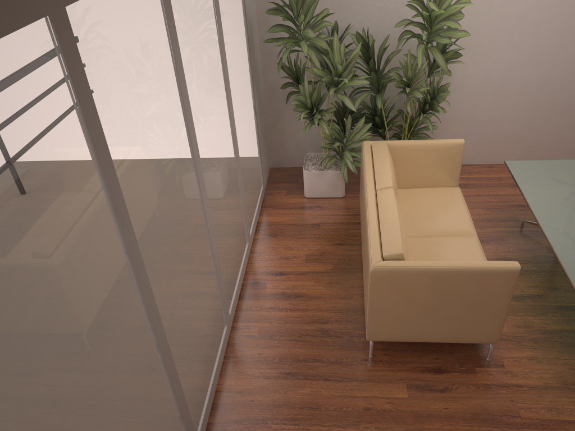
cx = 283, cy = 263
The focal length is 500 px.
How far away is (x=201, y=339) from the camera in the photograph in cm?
295

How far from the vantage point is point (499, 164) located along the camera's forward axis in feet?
17.9

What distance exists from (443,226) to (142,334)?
264 cm

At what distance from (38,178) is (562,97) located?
5.21 metres

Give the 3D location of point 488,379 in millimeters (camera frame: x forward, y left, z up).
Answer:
(3213, -1328, -753)

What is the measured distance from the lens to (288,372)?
337cm

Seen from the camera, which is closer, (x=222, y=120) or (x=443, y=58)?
(x=222, y=120)

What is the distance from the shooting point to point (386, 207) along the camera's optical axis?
133 inches

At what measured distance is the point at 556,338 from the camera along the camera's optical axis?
3.45 m

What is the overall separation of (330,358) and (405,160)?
1.91m

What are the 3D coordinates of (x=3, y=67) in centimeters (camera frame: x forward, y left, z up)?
(122, 69, 48)

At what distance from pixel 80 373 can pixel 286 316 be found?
91.1 inches

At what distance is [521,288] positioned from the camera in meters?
3.87

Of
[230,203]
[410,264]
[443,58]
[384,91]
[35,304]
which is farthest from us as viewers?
[384,91]

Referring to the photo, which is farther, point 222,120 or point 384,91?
point 384,91

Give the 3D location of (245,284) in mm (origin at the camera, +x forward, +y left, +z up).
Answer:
(4136, 319, -172)

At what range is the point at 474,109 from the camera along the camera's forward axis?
5129 mm

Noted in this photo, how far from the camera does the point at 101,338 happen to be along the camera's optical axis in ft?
5.67

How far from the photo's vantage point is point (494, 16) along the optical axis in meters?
4.59

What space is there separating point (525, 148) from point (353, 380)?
3.58 meters

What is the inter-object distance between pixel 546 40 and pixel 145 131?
428 centimetres

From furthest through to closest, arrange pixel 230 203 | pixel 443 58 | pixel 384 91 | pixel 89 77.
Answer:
pixel 384 91 > pixel 443 58 > pixel 230 203 > pixel 89 77
